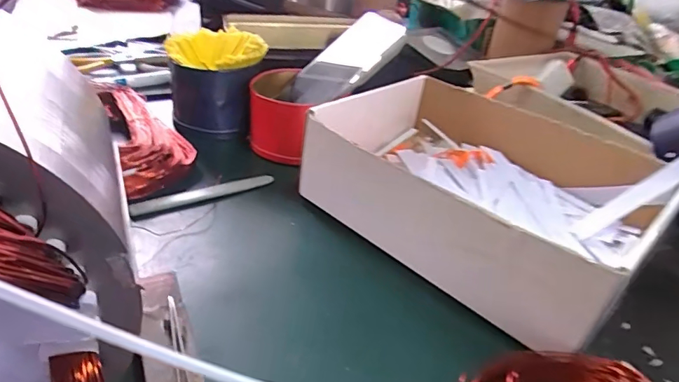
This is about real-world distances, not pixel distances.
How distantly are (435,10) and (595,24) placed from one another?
25.2 centimetres

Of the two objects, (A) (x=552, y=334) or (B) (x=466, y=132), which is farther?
(B) (x=466, y=132)

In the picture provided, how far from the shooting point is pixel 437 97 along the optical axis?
1.604 feet

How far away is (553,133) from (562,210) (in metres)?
0.072

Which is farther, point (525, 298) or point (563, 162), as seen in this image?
point (563, 162)

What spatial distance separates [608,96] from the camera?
652 millimetres

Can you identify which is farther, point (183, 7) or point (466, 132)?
point (183, 7)

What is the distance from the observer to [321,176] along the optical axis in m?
0.397

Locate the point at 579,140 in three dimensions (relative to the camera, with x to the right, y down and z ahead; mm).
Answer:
(203, -43, 422)

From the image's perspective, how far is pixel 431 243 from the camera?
0.335 m

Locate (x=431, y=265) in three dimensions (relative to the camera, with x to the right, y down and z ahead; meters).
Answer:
(0.065, 0.054, 0.343)

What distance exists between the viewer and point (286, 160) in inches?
18.58

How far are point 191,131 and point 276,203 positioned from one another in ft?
0.500

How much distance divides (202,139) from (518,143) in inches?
12.61

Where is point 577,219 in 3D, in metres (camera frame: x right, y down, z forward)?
(0.190, 0.023, 0.398)

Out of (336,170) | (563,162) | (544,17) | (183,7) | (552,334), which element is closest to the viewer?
(552,334)

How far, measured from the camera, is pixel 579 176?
428 millimetres

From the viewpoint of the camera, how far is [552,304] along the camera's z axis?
0.936 ft

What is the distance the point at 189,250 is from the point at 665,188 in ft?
1.183

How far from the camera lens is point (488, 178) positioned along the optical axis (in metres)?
0.425

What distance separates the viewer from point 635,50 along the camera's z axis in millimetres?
748

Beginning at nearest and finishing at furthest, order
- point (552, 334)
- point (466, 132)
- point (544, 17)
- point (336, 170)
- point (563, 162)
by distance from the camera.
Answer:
point (552, 334) < point (336, 170) < point (563, 162) < point (466, 132) < point (544, 17)

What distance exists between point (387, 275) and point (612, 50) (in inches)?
23.93
